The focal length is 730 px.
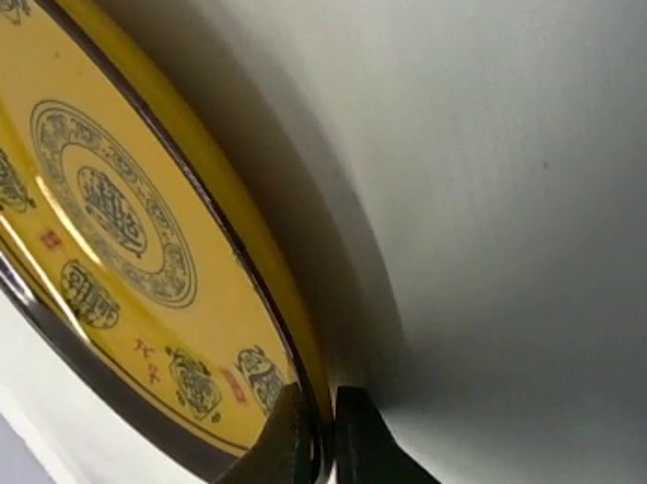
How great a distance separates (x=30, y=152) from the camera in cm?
18.0

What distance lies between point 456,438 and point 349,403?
2.1 centimetres

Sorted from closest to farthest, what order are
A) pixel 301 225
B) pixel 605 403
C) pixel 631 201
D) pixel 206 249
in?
pixel 631 201 → pixel 605 403 → pixel 301 225 → pixel 206 249

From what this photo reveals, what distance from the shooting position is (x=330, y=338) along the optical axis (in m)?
0.141

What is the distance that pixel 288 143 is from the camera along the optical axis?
0.377 feet

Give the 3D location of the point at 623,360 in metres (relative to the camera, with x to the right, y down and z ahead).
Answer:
(0.038, 0.015, 0.092)

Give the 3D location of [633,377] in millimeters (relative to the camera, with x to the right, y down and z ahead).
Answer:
(40, 17, 92)

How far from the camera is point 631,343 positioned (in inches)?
3.51

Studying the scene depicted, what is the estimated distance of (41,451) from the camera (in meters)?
0.601

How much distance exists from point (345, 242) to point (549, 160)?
0.143 feet

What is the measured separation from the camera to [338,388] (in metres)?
0.140

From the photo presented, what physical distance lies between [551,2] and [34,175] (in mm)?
150

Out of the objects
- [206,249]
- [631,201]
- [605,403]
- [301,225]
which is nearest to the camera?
[631,201]

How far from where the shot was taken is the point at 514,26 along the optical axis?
7.7 centimetres

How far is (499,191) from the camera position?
9.0 cm

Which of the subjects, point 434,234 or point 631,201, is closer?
point 631,201

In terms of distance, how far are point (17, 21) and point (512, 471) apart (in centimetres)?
12.3

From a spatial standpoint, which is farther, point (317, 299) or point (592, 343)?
point (317, 299)

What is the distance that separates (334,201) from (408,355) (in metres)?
0.031

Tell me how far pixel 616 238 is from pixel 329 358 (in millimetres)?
76

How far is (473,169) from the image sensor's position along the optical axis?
91mm

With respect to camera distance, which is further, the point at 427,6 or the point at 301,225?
the point at 301,225

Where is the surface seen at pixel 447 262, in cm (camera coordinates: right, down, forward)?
(1.8, 0.3, 10.4)
